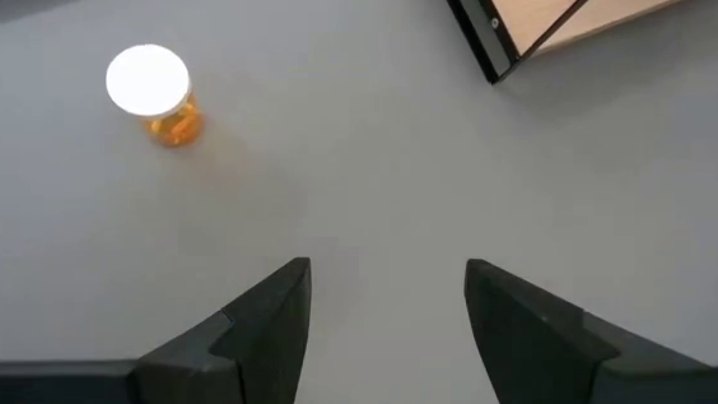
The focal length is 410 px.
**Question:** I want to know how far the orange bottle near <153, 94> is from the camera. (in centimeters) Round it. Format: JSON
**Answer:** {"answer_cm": 24}

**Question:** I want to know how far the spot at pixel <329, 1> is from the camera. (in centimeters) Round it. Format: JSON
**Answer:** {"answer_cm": 34}

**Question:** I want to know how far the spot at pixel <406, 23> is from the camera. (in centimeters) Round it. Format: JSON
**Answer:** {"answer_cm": 35}

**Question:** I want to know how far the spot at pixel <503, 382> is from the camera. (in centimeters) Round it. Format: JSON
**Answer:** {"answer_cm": 9}

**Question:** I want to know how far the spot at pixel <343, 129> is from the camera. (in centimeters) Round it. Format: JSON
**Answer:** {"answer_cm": 32}

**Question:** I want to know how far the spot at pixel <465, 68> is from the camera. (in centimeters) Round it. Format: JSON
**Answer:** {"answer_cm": 35}

